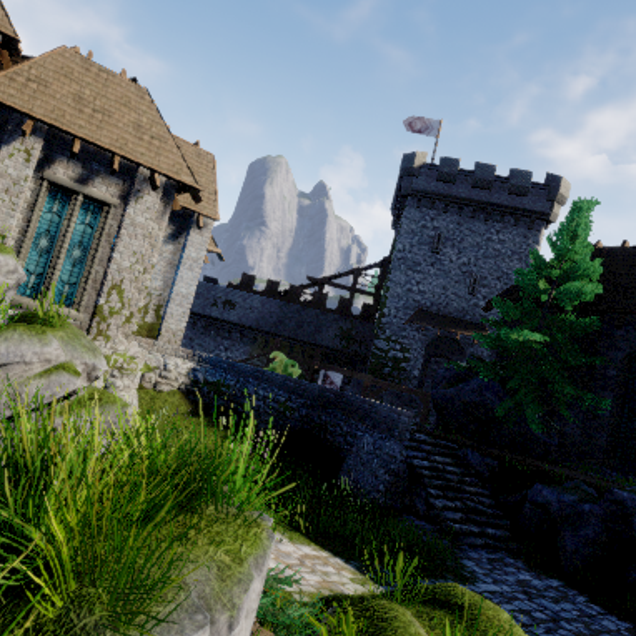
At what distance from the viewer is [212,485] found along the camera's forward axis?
4.10 metres

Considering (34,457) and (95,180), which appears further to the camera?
(95,180)

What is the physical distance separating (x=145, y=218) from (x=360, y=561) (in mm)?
11703

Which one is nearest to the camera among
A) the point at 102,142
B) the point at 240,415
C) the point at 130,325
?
the point at 102,142

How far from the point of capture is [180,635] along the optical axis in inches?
106

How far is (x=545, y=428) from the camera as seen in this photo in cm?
1889

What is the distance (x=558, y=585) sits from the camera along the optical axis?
12393mm

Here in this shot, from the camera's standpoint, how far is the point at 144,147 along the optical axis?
16.3 metres

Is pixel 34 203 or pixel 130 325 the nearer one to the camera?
pixel 34 203

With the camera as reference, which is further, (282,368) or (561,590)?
(282,368)

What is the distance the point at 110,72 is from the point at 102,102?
1.71 m

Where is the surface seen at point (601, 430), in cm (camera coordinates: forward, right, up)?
(2078, 1010, -394)

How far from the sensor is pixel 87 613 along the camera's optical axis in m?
2.64

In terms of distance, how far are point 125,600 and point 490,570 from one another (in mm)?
11004

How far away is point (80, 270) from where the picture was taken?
15603mm

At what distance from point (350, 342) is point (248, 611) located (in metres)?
38.6

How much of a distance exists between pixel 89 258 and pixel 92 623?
14767mm

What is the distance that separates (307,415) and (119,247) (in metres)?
8.26

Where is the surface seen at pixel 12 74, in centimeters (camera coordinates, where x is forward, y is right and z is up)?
(1388, -870, 696)

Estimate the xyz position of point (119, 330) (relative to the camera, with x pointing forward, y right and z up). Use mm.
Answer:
(16224, -6287, -356)

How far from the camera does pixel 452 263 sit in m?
40.0

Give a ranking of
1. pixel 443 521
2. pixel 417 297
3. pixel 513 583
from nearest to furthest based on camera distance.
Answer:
pixel 513 583
pixel 443 521
pixel 417 297

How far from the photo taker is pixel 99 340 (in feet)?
52.0
